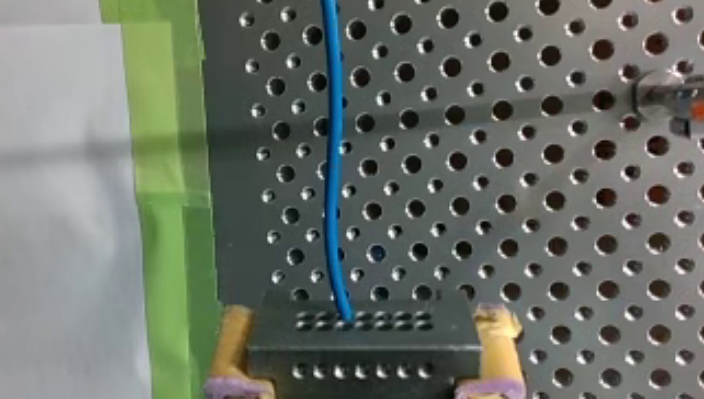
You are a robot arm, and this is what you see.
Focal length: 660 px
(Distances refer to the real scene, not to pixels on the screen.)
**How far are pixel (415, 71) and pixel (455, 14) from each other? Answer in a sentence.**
It comes to 0.030 meters.

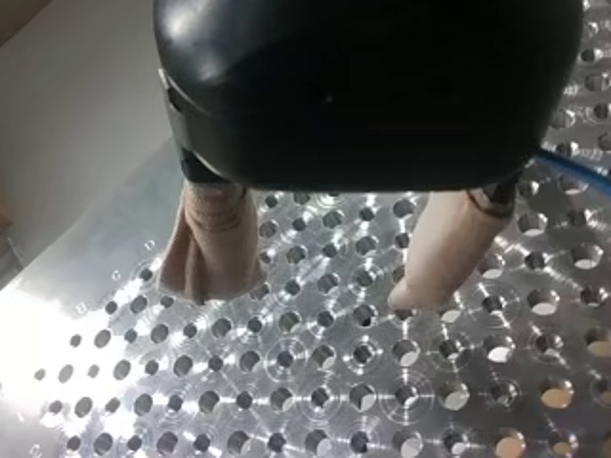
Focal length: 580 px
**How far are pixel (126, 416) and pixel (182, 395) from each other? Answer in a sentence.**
It comes to 0.024 meters.

